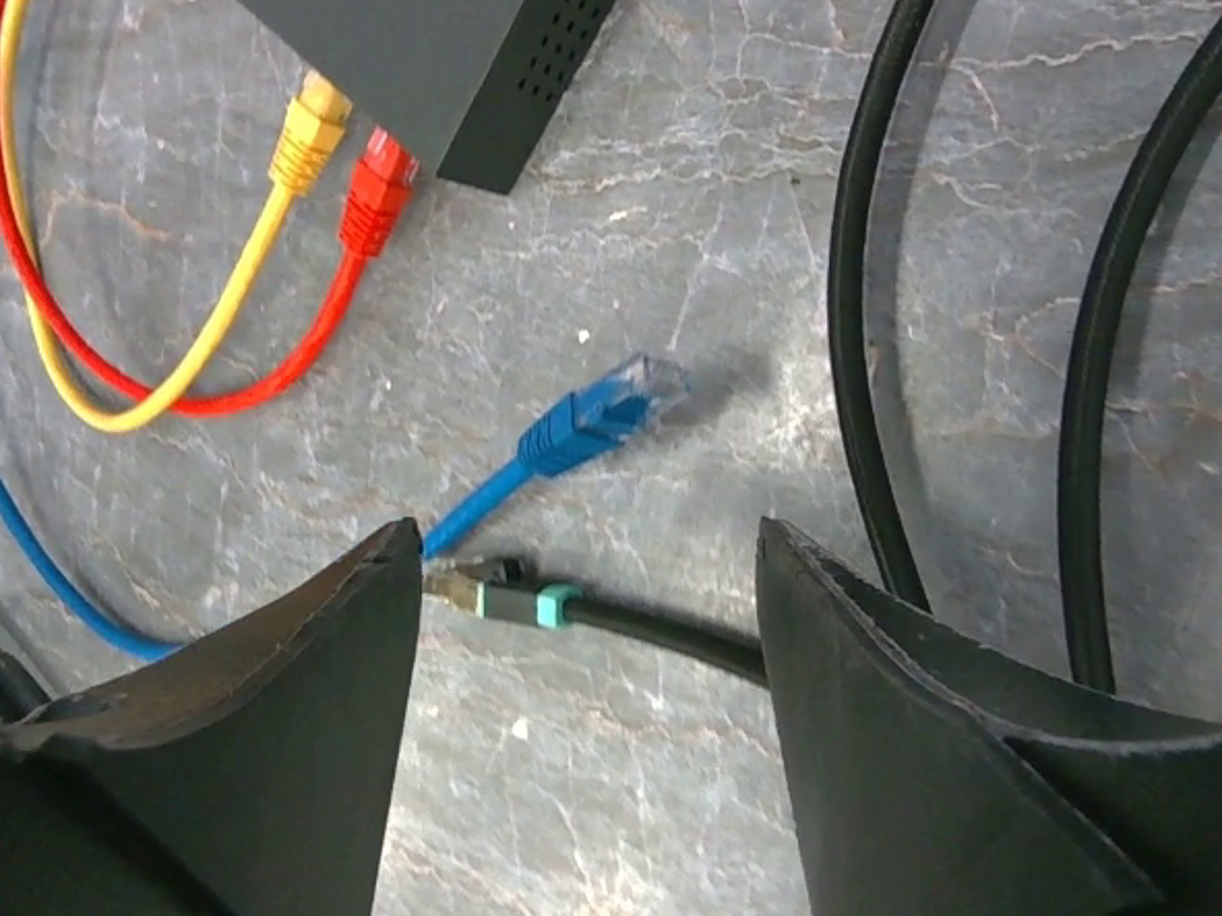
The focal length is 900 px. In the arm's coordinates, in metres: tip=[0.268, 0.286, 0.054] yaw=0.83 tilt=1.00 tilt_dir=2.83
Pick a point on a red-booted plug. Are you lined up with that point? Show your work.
Red-booted plug: at (383, 176)
Spot straight below the gripper: (708, 517)
Error right in the image: about -0.078 m
Error up in the image: about 0.079 m
Image right, in the arm's axes = (cos(yaw), sin(yaw)) = (cos(0.83), sin(0.83)) = (0.675, 0.738)
Image up, in the arm's axes = (-sin(yaw), cos(yaw)) = (-0.738, 0.675)
Move = error right * image right + error up * image up = -0.078 * (0.675, 0.738) + 0.079 * (-0.738, 0.675) = (-0.111, -0.004) m
Target = tip + move = (0.268, 0.286) + (-0.111, -0.004) = (0.157, 0.282) m
Length of the move = sqrt((-0.111)^2 + (-0.004)^2) = 0.111 m
Lined up (within 0.02 m)? 0.111 >= 0.02, so no
